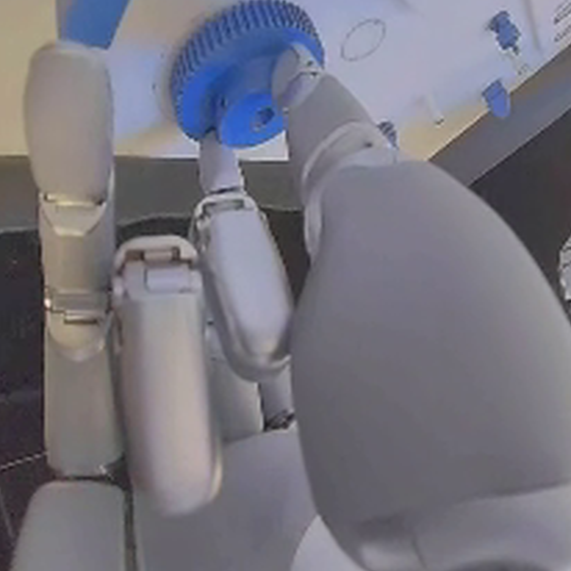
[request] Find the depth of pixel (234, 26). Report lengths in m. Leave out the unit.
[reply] 0.104
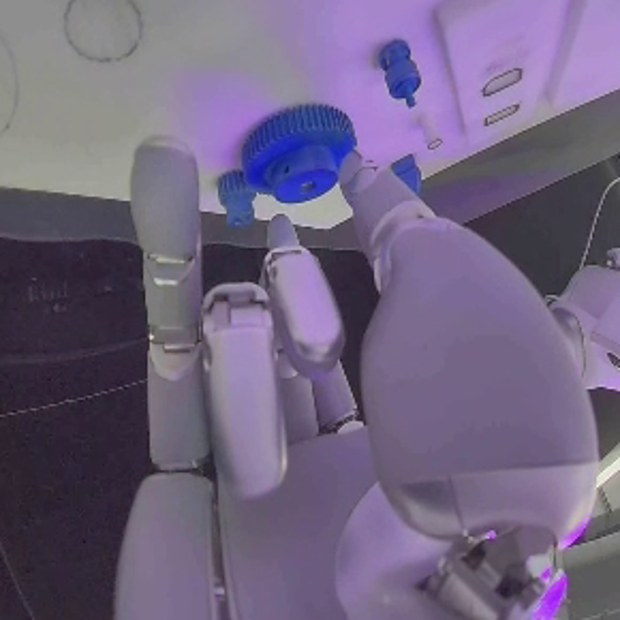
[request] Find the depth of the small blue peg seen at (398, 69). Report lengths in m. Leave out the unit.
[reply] 0.087
